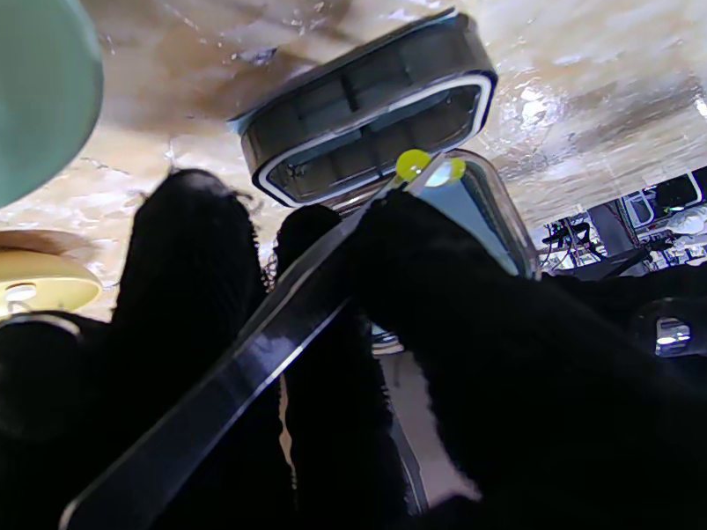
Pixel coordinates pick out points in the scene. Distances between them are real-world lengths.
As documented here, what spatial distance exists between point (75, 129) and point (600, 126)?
0.998 ft

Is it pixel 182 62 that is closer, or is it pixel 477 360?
pixel 477 360

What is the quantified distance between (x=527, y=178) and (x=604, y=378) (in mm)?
361

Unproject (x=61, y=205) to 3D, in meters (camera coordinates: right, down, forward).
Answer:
(-0.105, -0.022, 0.157)

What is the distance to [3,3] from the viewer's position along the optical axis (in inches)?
2.34

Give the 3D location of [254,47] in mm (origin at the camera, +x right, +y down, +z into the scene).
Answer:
(-24, -53, 115)

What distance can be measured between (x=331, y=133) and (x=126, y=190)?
0.08 m

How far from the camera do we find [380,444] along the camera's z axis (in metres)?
0.11

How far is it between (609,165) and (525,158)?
180 millimetres

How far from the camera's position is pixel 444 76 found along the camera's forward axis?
0.427ft

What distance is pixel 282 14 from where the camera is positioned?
0.354ft

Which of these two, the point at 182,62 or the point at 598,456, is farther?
the point at 182,62

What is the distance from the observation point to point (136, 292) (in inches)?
2.92

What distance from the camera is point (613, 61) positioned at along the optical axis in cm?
21.6

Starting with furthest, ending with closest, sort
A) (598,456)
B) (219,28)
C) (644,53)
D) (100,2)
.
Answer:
1. (644,53)
2. (219,28)
3. (100,2)
4. (598,456)

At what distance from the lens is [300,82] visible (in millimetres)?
137

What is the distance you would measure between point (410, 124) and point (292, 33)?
0.215 feet

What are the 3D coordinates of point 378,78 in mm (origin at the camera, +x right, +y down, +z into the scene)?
(6, -50, 133)

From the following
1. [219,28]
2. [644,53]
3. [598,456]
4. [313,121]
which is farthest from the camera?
[644,53]

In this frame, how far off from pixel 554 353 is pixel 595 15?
0.473ft

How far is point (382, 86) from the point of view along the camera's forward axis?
0.435ft

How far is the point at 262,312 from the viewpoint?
84 millimetres

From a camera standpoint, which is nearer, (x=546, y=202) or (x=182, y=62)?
(x=182, y=62)
